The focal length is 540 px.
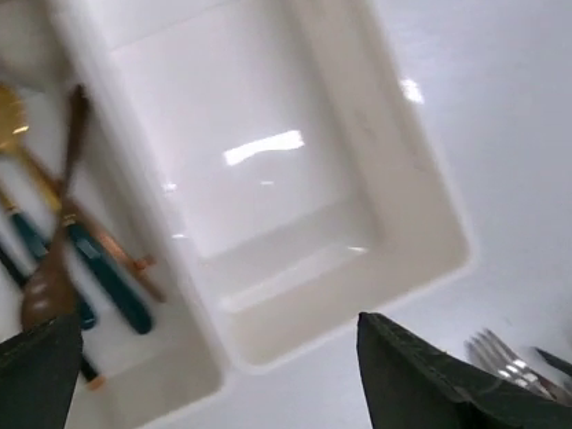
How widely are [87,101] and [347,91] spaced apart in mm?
160

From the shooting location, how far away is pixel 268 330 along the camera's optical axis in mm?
355

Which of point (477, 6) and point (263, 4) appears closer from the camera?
point (263, 4)

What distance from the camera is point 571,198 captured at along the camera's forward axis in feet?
1.314

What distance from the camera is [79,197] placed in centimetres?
33.3

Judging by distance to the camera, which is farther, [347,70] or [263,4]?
[263,4]

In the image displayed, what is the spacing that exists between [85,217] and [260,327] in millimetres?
134

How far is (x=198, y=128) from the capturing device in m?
0.351

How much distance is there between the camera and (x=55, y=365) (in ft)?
0.399

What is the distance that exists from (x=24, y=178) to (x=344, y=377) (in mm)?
249

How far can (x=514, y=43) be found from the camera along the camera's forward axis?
0.392 metres

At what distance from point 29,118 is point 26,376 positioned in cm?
26.4

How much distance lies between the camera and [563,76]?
399 mm

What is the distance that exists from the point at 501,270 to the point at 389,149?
13.8 centimetres

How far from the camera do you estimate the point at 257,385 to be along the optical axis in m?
0.358

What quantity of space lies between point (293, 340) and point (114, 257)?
5.07 inches

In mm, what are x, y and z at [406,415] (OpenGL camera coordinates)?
(24, -40, -105)

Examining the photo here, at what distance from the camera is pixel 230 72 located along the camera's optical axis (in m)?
0.355

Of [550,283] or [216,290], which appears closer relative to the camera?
[216,290]

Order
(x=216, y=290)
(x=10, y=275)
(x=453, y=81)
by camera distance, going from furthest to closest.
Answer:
1. (x=453, y=81)
2. (x=216, y=290)
3. (x=10, y=275)

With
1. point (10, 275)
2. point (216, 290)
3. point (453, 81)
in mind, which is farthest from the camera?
point (453, 81)

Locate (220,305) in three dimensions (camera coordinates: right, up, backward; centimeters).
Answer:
(-4.3, -6.1, -35.1)

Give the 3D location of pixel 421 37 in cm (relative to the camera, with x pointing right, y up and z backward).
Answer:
(8.9, 11.7, -38.0)
